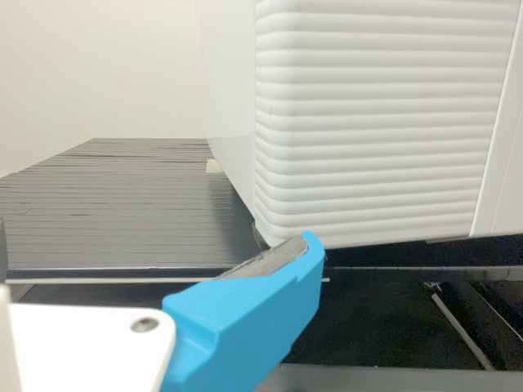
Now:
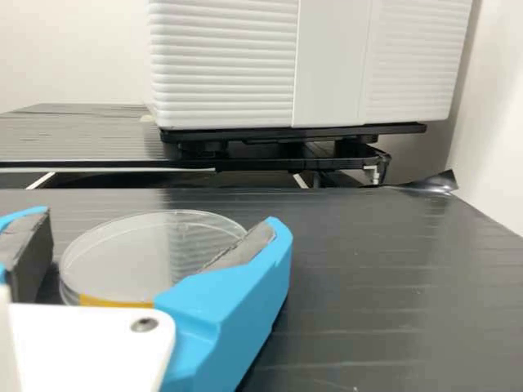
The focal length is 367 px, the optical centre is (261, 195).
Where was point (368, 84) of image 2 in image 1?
out of view
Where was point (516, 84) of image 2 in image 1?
out of view
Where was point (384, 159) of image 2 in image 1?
out of view
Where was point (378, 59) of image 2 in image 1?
out of view
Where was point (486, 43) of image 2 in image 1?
out of view
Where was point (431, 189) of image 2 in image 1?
out of view
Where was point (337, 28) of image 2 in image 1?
out of view
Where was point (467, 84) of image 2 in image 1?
out of view
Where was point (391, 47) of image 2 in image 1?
out of view
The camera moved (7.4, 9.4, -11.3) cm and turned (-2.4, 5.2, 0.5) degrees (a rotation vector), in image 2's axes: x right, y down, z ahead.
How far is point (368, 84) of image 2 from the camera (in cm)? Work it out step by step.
Match in image 1: out of view, so can't triangulate
Estimated depth ≈ 35.4 cm
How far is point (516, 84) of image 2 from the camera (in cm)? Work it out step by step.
Match in image 1: out of view, so can't triangulate
Estimated depth ≈ 34.0 cm
